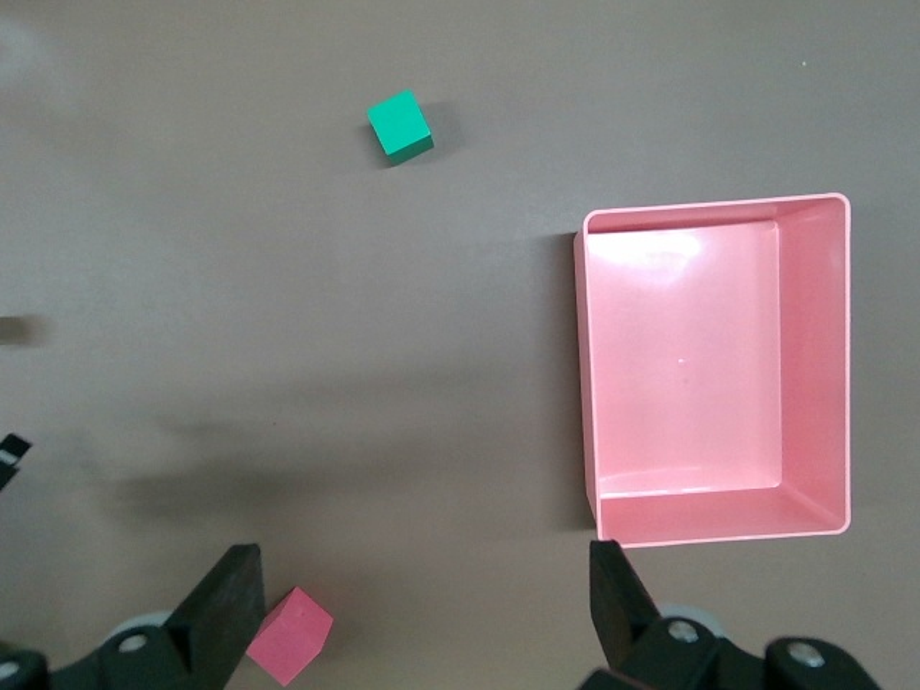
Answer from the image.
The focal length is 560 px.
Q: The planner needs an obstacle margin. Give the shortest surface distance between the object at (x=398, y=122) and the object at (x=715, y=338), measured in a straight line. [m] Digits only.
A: 0.173
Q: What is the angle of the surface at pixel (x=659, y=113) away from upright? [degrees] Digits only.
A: 90
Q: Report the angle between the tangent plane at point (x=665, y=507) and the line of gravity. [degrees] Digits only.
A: 5
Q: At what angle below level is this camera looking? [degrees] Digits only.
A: 84
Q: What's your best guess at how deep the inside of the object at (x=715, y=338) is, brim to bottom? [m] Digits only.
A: 0.094
